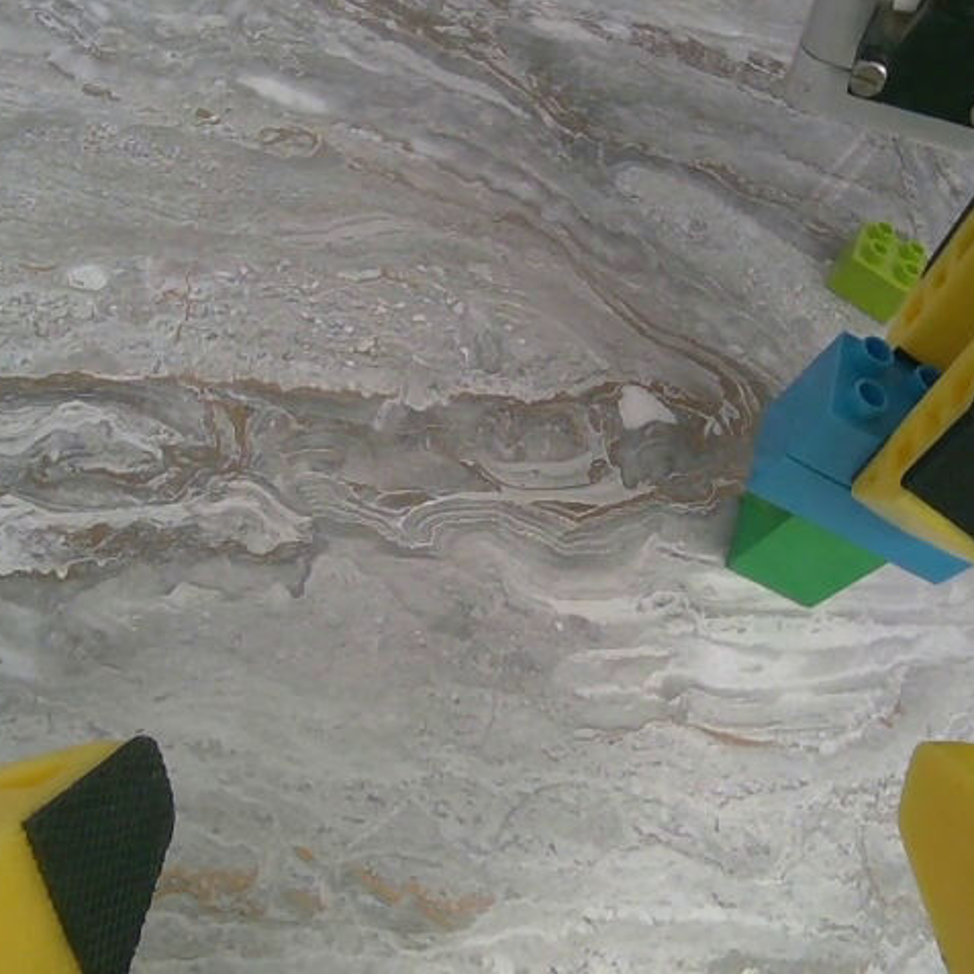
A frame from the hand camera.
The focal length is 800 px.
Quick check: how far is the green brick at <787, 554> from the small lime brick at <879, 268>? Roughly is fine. about 16 centimeters
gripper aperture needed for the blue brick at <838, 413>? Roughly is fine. about 4 centimeters
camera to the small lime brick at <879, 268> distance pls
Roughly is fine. about 34 centimeters
